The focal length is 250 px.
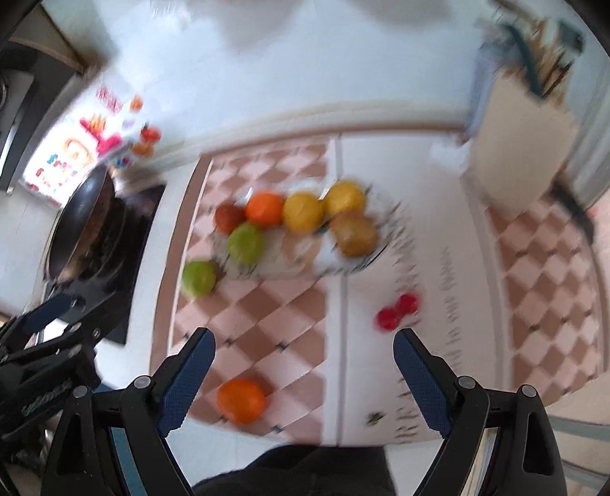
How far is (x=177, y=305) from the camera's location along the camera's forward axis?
0.383 metres

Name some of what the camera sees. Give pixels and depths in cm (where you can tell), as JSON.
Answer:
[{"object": "clear glass fruit plate", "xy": [379, 247]}, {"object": "round orange fruit", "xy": [241, 400], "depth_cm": 25.4}, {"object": "green apple", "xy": [199, 277], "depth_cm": 34.5}]

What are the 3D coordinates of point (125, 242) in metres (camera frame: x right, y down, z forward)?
(-0.423, -0.020, 0.473)

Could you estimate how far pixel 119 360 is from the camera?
36.5 centimetres

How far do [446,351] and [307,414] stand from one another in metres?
0.200

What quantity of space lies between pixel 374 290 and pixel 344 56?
1.291 feet

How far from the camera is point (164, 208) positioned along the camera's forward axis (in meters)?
0.499

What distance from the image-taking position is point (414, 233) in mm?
342

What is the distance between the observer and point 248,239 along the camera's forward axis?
1.113ft

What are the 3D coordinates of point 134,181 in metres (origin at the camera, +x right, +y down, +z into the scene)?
(-0.514, -0.210, 0.599)

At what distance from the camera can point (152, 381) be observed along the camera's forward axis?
2.61 inches

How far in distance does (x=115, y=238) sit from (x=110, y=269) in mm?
79

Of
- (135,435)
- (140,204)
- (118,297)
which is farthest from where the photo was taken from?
(140,204)

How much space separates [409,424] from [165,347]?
40.0 cm

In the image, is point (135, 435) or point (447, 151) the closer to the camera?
point (135, 435)

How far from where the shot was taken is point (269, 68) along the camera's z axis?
360mm

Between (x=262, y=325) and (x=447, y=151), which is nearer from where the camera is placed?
(x=262, y=325)

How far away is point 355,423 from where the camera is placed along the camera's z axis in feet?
0.824
